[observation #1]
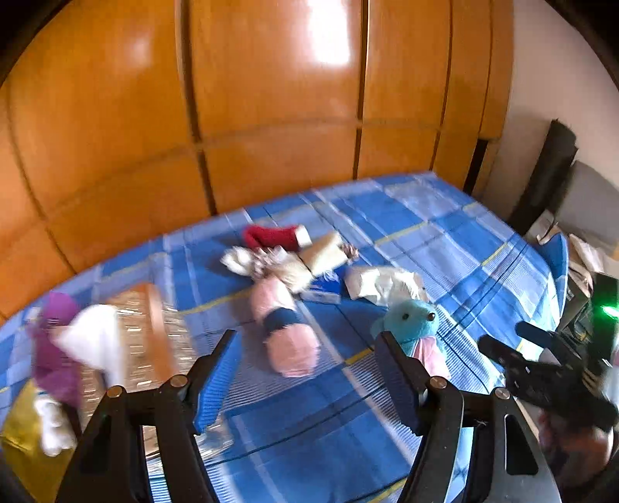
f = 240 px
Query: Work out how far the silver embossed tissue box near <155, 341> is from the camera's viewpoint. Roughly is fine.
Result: The depth is 16 centimetres.
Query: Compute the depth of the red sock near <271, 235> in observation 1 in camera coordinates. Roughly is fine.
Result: It's roughly 37 centimetres from the lens.
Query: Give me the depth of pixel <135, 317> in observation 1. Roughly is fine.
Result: The depth is 17 centimetres.
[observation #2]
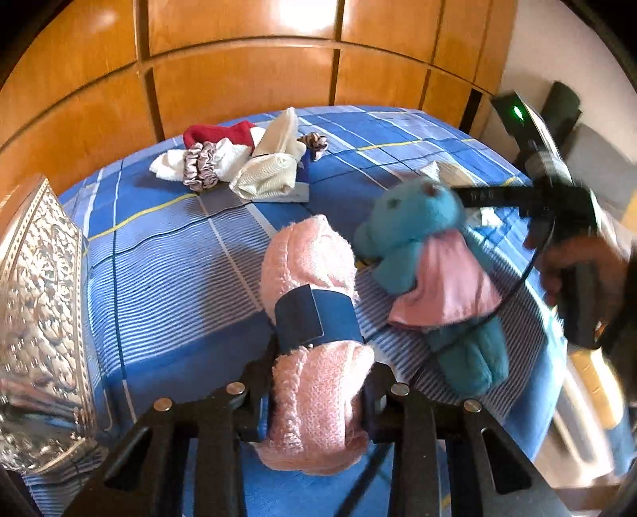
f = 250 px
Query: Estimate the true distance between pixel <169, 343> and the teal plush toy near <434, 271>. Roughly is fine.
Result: I'd say 16 centimetres.
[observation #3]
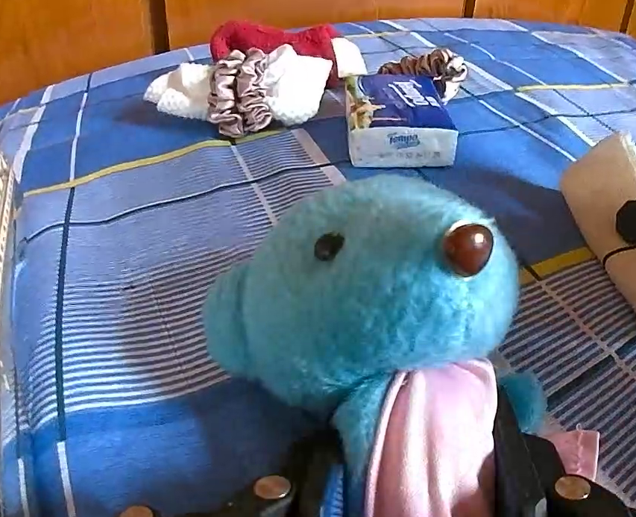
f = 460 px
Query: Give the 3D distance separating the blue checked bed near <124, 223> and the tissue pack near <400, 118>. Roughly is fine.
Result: About 14 centimetres apart.
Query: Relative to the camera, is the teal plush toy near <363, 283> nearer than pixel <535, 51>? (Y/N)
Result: Y.
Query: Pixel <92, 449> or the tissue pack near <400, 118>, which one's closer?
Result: Pixel <92, 449> is nearer.
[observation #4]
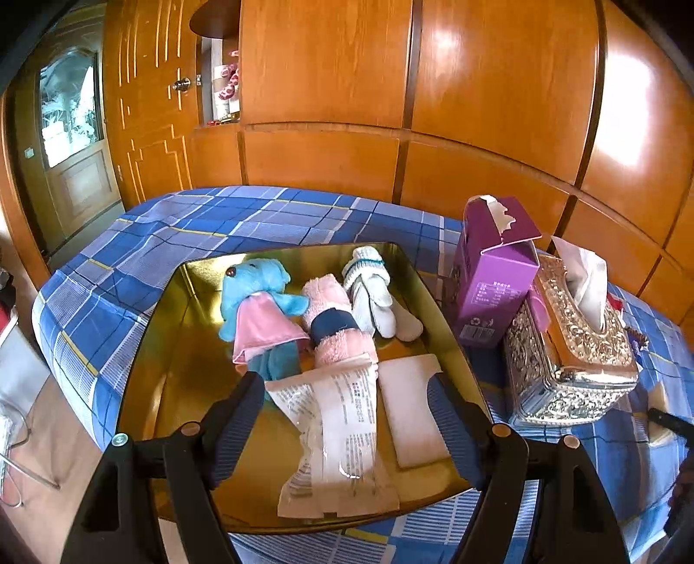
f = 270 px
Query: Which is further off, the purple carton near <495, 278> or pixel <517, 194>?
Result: The farther one is pixel <517, 194>.
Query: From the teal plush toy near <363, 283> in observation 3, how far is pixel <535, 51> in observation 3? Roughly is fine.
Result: That's roughly 44 centimetres.
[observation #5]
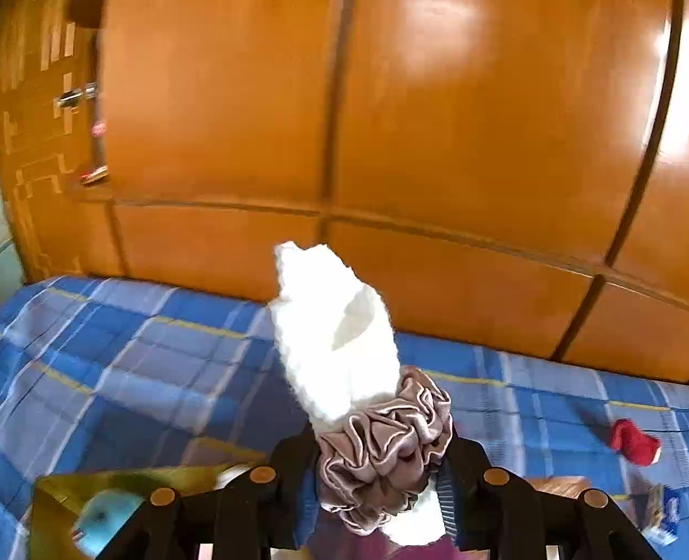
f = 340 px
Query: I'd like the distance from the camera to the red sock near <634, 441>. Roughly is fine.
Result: Approximately 27 centimetres.
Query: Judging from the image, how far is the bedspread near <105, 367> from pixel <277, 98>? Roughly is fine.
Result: Around 40 centimetres, point to point.
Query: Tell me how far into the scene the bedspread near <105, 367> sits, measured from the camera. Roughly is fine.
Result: The depth is 37 centimetres.
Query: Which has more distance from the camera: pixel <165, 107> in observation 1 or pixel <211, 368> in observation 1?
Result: Pixel <165, 107> in observation 1, I'd say.
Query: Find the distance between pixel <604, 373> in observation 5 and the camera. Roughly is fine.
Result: Roughly 42 centimetres.
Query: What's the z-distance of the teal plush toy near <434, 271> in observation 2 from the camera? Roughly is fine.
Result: Roughly 13 centimetres.
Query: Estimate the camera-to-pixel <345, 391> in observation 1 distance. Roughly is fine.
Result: Somewhere near 23 centimetres.
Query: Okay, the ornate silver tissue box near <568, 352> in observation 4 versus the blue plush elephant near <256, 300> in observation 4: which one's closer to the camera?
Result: Looks like the ornate silver tissue box.
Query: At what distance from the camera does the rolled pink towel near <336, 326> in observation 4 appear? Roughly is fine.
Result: Its depth is about 24 centimetres.
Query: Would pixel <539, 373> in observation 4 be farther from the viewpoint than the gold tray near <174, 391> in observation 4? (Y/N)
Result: N.
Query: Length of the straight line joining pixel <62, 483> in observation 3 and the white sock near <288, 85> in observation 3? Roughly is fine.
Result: It's about 22 centimetres.
